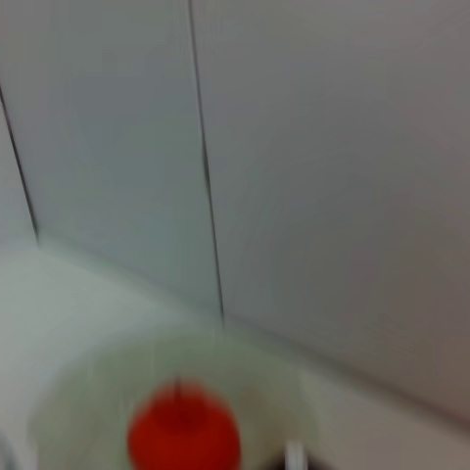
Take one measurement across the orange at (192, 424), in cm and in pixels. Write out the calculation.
True size ≈ 8.2 cm
Edges: (130, 424), (236, 424)
Apparent size = 236 − 130 = 106 px
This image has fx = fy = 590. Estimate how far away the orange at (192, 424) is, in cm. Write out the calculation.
Depth = focal length × true size / apparent size = 590 × 8.2 / 106 = 45.6 cm
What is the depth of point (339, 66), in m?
0.422
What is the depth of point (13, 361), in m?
0.609
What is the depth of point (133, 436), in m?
0.460
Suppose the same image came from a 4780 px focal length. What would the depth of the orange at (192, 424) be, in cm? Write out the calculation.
Depth = focal length × true size / apparent size = 4780 × 8.2 / 106 = 369.8 cm
